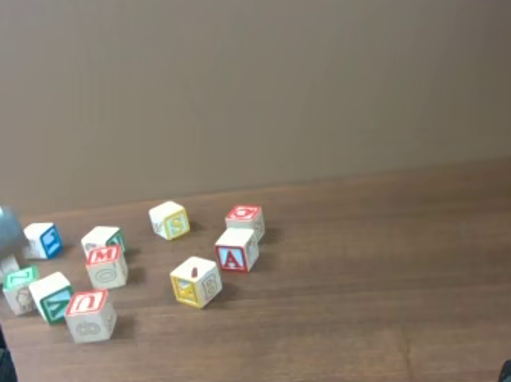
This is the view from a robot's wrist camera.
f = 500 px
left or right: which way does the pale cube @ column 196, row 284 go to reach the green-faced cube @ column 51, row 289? left
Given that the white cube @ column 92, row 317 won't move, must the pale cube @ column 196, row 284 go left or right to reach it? left
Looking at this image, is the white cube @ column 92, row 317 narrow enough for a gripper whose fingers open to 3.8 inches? Yes.
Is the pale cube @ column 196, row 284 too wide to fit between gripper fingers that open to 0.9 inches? Yes.
